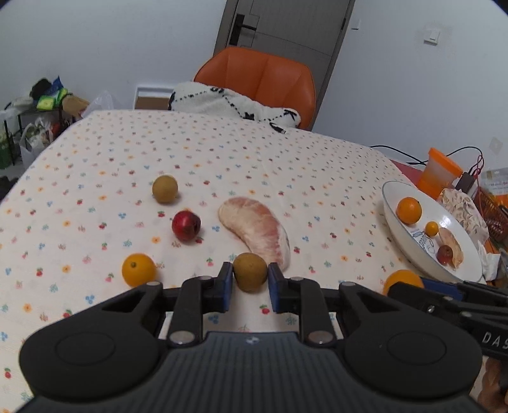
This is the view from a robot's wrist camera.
> To stop the orange cup from being pushed sideways into the red fruit at pixel (186, 226), which side of the orange cup should a stopper go on, right or left, as the camera sees it?
Left
> Would moving the gripper rightward in the image take it from the orange cup toward the red fruit at pixel (186, 226)?
No
